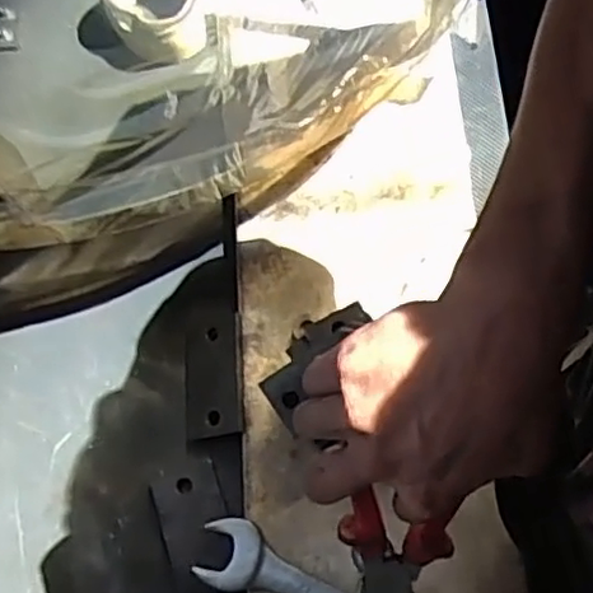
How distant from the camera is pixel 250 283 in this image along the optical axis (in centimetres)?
66.2

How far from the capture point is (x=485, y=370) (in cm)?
31.0

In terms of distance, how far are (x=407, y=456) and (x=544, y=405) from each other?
6.3cm

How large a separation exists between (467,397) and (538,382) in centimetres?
3.1

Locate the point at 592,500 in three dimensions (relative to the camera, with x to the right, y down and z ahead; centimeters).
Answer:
(15.9, 11.0, 39.4)

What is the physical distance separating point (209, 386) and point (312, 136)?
217mm

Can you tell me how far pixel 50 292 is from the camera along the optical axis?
69.4cm

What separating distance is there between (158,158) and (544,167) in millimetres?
305

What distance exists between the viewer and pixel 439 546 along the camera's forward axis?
1.236 feet

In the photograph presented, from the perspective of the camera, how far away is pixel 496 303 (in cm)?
30.1

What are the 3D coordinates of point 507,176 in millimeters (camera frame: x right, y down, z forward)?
(90, -51, 321)

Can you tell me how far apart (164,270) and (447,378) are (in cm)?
42.6

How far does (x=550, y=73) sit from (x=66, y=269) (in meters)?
0.490

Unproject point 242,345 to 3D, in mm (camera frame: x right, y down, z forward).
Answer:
(-42, 41, 644)

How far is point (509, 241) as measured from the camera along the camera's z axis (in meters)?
0.305

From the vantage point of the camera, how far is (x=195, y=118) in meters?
0.512

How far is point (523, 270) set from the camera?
11.85 inches

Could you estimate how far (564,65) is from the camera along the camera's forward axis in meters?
0.313
